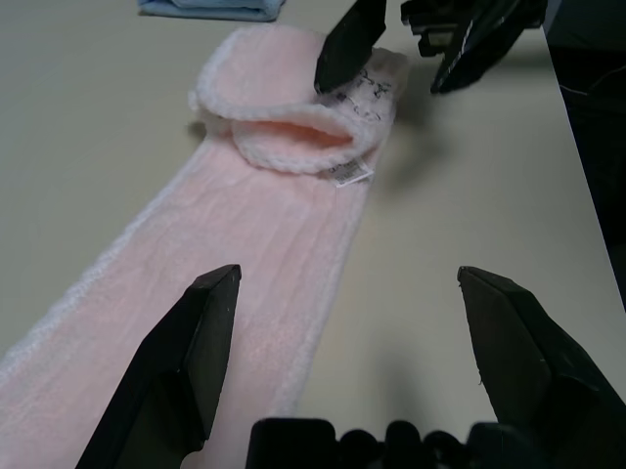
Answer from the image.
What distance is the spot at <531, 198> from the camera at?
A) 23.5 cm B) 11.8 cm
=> A) 23.5 cm
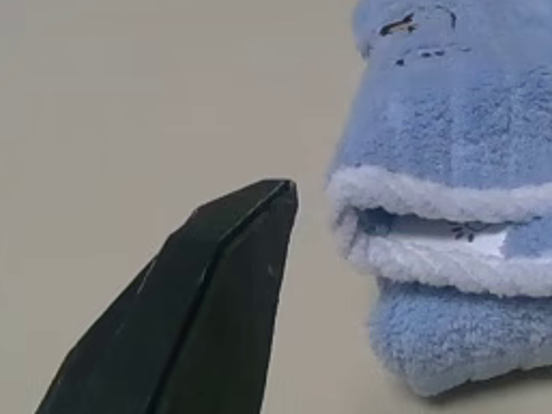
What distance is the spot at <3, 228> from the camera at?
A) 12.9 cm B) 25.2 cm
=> B) 25.2 cm
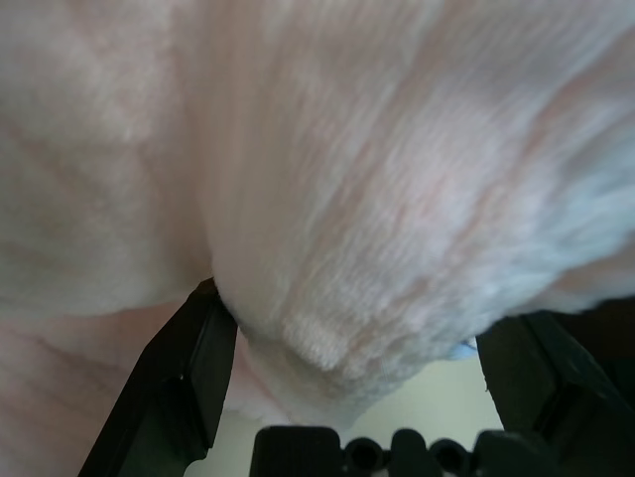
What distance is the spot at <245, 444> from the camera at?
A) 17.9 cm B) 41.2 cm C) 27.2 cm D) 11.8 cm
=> A) 17.9 cm
